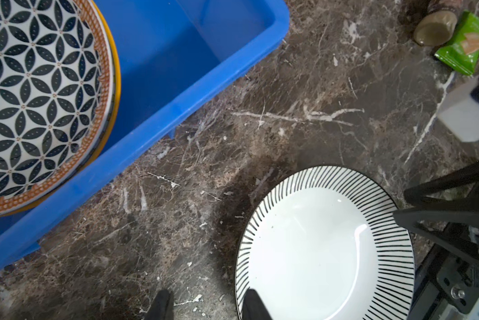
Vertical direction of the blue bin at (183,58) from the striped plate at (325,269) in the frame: up
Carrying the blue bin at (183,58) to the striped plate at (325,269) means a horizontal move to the right in the frame.
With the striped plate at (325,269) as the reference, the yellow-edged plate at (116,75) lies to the left in the picture.
